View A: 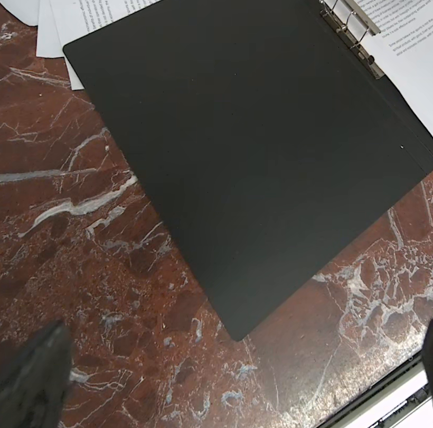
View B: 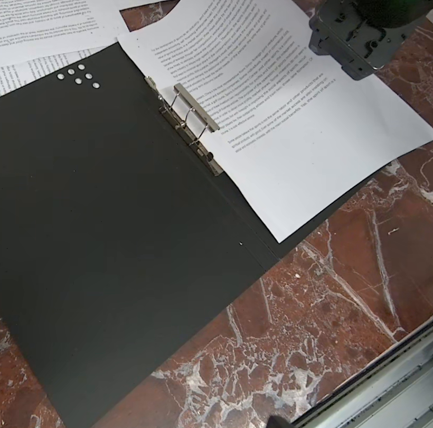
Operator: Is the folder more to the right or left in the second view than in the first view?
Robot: left
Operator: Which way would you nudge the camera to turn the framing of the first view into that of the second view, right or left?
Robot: right
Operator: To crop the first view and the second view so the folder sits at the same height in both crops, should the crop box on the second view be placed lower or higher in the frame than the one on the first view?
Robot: lower
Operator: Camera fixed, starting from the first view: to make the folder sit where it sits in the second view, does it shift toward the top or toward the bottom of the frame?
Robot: toward the bottom
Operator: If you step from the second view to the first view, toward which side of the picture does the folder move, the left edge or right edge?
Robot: right edge
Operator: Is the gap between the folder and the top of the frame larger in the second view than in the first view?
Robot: yes
